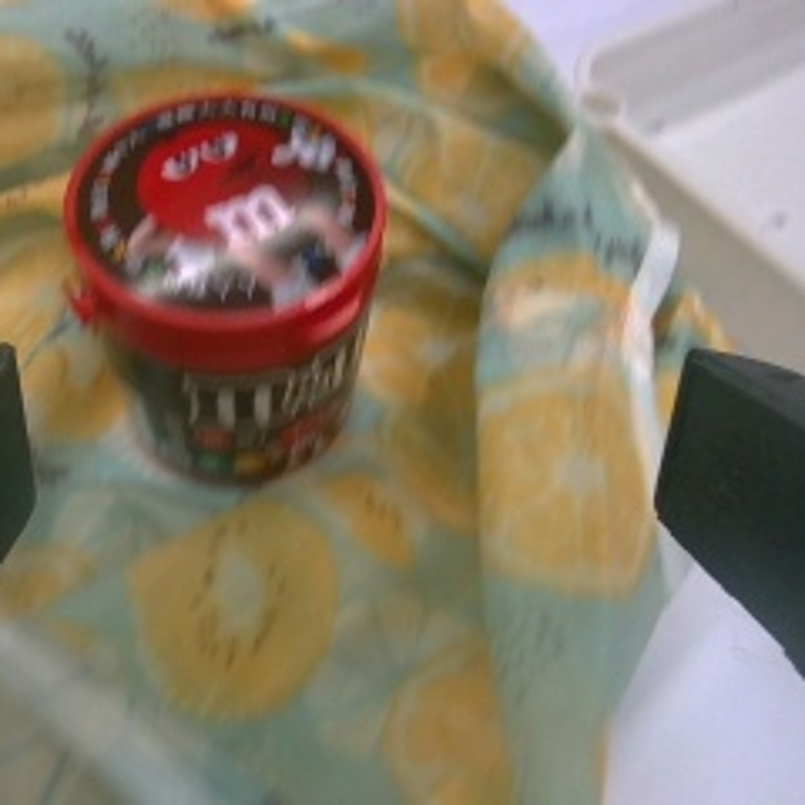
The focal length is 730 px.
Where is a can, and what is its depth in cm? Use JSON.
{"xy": [226, 266], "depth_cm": 13.3}
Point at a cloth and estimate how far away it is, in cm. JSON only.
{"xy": [259, 618], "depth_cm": 14.8}
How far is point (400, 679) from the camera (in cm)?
15.2
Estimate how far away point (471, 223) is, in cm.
20.0
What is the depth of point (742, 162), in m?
0.265
